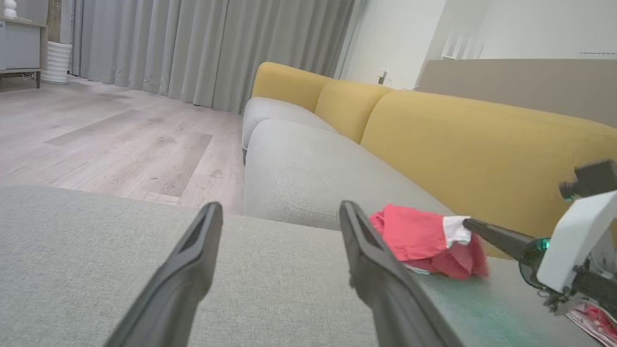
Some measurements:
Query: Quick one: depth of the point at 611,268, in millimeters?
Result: About 253 mm
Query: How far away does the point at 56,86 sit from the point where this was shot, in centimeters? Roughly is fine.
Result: About 236 cm
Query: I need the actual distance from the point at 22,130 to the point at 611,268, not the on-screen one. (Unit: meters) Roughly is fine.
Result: About 2.02 m
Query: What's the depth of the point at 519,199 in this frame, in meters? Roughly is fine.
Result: About 0.77 m
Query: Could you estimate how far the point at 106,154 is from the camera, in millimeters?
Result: About 1366 mm
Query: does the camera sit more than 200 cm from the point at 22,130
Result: No
